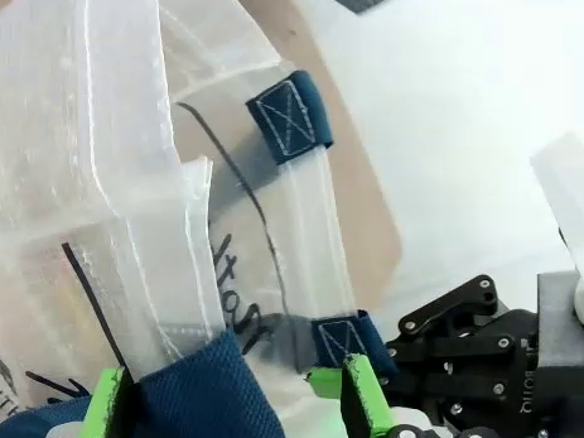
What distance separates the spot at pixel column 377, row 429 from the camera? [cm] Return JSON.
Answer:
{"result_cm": 10.0}
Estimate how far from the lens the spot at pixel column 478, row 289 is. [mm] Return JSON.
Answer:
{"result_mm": 201}
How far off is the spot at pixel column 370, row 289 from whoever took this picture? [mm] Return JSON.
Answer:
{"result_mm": 709}
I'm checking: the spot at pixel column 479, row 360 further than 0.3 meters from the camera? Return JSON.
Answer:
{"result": false}
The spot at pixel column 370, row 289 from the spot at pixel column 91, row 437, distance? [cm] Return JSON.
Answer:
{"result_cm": 64.4}
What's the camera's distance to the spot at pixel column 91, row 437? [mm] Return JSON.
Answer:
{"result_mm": 91}
